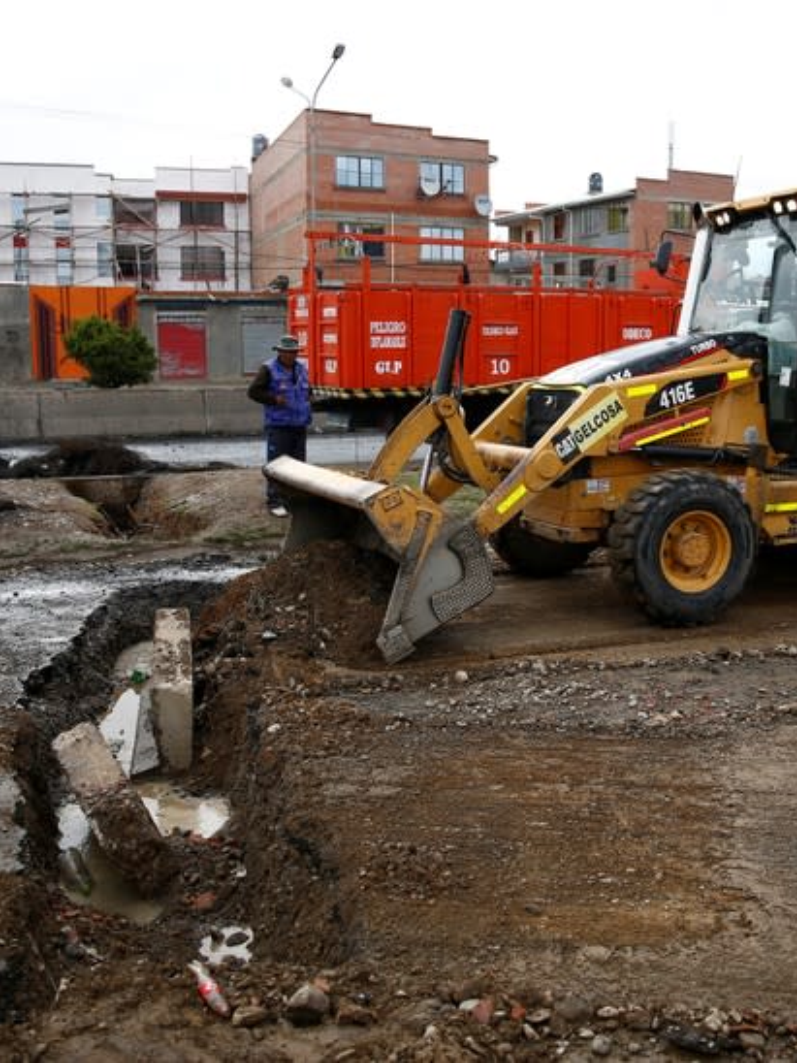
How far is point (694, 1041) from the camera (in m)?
3.42
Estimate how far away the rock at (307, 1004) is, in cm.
354.9
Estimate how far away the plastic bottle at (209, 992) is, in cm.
372.5
